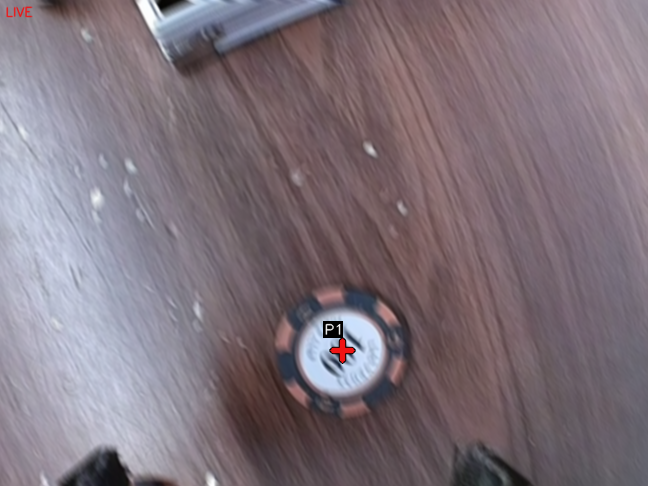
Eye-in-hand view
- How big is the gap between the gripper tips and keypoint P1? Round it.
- 5 cm
